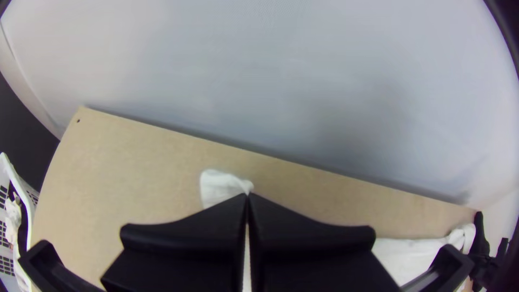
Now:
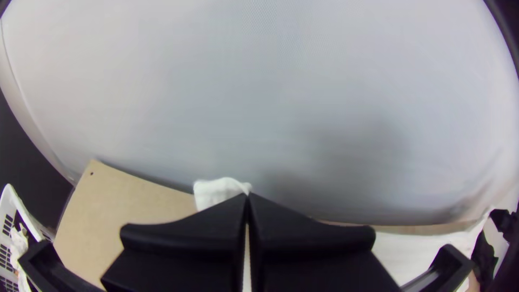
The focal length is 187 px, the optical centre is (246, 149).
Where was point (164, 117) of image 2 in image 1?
[155, 40]
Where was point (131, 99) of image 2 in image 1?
[120, 25]
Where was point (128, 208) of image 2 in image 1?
[113, 153]
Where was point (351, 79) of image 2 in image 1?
[374, 0]
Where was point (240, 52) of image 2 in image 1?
out of view
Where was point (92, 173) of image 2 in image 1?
[78, 121]
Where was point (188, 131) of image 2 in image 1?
[182, 55]
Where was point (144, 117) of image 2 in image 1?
[133, 44]
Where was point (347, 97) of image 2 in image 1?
[371, 19]
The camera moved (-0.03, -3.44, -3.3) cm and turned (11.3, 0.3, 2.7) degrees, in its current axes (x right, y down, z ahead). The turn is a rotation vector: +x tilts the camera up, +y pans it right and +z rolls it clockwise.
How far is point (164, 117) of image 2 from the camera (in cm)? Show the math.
Match in image 1: (155, 40)
Lens distortion: too large to triangulate
Depth ≈ 18.7 cm
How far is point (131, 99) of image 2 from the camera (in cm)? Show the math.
Match in image 1: (120, 25)
Lens distortion: too large to triangulate
Depth ≈ 17.3 cm
